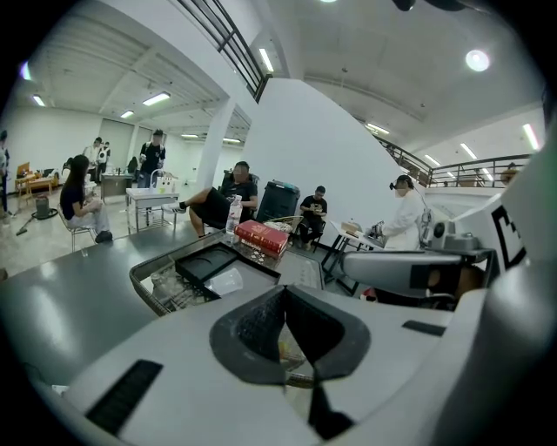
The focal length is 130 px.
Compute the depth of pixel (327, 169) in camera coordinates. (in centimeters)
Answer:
I'd say 244.5 cm.
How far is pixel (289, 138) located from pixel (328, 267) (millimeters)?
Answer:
roughly 2611 mm
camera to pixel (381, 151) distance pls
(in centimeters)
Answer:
Its depth is about 214.5 cm.
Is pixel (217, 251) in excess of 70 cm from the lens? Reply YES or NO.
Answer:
NO
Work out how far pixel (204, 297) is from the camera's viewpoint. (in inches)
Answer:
Around 12.5 in.
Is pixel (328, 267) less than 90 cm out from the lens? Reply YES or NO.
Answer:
NO
